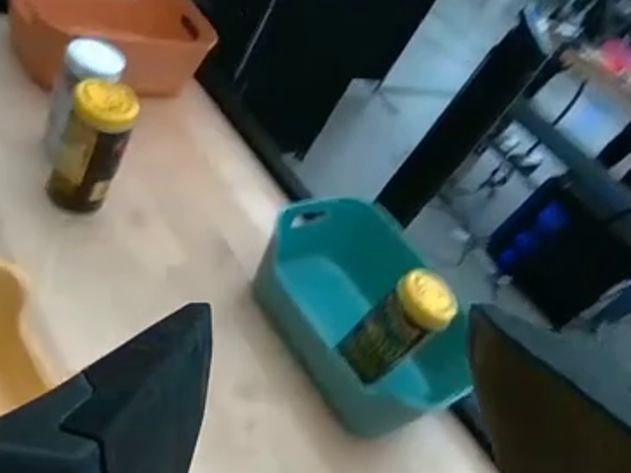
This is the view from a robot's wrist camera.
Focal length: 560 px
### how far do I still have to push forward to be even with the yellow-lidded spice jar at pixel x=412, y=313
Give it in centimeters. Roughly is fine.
28 cm

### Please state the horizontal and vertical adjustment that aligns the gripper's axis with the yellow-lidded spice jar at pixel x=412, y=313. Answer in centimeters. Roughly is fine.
8 cm right, 16 cm down

